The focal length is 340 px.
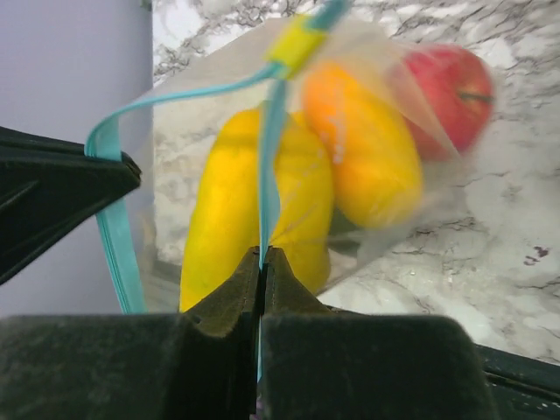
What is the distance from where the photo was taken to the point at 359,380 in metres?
0.03

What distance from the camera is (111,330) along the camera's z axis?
0.03m

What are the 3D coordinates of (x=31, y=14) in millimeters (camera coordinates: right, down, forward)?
(-393, -311, 532)

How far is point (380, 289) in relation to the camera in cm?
37.5

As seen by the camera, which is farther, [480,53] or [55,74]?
[55,74]

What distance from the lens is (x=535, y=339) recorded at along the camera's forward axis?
0.948ft

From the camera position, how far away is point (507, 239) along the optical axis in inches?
11.70

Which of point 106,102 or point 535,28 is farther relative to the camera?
point 106,102

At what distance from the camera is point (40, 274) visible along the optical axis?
0.56m

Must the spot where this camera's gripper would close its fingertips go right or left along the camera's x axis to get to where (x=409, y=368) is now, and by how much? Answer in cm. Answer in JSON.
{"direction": "right", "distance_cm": 1.7}

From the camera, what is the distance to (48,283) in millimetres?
569

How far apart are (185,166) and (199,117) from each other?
8.6 cm

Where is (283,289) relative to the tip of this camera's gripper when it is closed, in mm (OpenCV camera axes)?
(6, 2, -53)

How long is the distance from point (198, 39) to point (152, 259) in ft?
1.34

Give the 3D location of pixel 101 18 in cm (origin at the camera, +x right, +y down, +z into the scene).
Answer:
(-32.7, -34.8, 60.9)

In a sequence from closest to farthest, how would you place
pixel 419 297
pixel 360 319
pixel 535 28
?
pixel 360 319 < pixel 535 28 < pixel 419 297

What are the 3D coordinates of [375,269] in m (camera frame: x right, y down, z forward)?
(0.102, 0.062, 0.377)

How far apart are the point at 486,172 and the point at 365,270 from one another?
0.16m

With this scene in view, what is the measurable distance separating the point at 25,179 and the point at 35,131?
0.52 meters

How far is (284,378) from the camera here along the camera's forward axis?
0.097ft

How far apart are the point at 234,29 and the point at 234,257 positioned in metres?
0.44

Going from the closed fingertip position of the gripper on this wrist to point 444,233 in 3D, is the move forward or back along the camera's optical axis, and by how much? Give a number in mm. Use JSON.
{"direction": "forward", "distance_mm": 181}

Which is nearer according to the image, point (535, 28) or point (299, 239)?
point (299, 239)

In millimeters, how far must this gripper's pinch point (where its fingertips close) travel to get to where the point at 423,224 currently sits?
243

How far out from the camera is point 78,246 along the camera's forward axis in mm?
602

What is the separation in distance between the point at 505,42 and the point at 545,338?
25.3 centimetres

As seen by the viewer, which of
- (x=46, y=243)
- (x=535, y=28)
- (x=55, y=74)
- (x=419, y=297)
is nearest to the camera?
(x=46, y=243)
